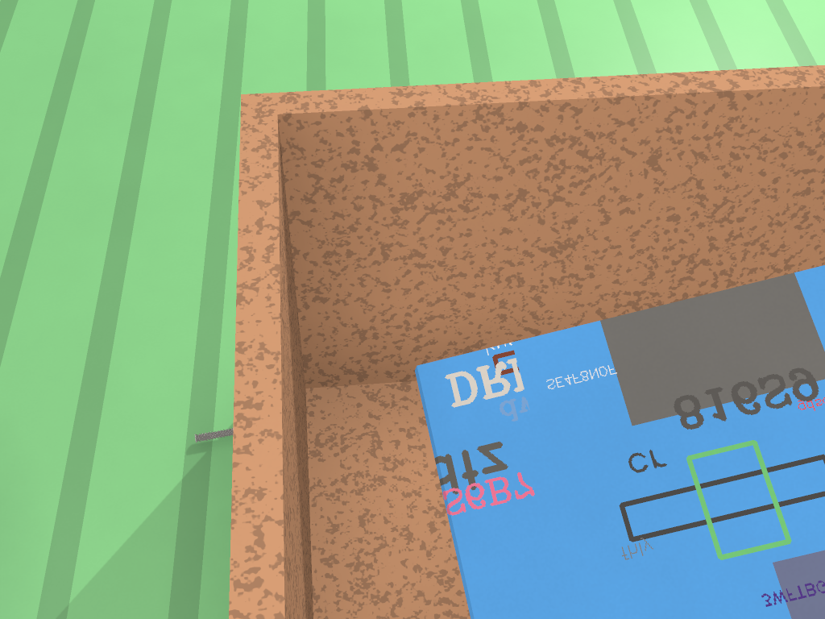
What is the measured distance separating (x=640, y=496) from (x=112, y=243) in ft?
0.876

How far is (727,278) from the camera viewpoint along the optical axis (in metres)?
0.366

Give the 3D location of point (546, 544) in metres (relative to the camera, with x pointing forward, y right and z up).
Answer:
(0.246, 0.030, -0.052)

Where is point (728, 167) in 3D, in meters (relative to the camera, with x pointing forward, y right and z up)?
(0.331, 0.094, 0.042)

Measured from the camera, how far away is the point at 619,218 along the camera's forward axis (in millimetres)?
342

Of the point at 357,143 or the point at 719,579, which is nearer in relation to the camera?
the point at 719,579

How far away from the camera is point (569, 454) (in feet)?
0.831

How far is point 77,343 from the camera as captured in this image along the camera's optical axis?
405mm

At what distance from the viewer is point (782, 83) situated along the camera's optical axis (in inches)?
12.33

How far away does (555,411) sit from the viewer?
0.844 feet

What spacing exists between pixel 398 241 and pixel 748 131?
108 mm

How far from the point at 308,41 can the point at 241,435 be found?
350 millimetres

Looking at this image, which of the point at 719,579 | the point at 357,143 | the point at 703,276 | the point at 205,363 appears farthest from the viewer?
the point at 205,363

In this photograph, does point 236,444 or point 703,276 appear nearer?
point 236,444

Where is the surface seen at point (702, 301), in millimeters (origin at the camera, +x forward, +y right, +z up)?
(263, 69, 2)

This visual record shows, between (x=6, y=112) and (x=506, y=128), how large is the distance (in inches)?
11.16

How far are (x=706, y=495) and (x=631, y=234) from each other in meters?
0.121

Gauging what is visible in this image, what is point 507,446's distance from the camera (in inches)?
10.07

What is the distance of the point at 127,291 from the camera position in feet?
1.389

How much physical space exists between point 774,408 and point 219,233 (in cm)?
25.7

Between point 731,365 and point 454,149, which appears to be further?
point 454,149

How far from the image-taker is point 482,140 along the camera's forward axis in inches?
12.41

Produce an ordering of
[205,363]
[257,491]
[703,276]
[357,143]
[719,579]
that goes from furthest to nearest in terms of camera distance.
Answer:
1. [205,363]
2. [703,276]
3. [357,143]
4. [719,579]
5. [257,491]
